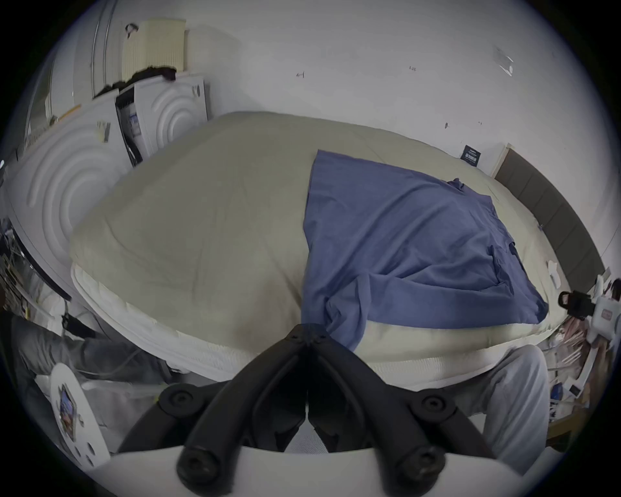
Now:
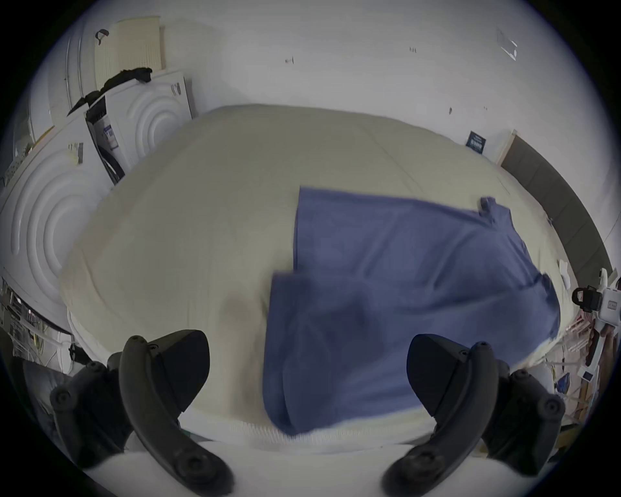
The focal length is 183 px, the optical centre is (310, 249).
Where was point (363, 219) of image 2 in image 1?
[351, 198]
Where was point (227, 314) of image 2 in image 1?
[238, 250]
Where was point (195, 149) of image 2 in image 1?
[214, 143]
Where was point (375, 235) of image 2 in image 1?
[361, 209]
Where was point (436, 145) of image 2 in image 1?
[427, 155]
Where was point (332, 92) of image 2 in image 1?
[337, 105]
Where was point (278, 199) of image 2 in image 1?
[285, 180]
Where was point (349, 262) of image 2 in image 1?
[337, 223]
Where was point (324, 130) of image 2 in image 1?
[326, 136]
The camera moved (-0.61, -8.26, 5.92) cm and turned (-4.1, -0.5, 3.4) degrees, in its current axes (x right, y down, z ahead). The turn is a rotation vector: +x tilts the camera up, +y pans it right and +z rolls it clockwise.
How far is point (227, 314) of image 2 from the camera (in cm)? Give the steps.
Same point in image 1: (238, 250)
Lens distortion: too large to triangulate
Depth: about 18.3 cm
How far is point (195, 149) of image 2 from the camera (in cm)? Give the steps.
Same point in image 1: (214, 143)
Lens distortion: too large to triangulate
Depth: about 41.8 cm
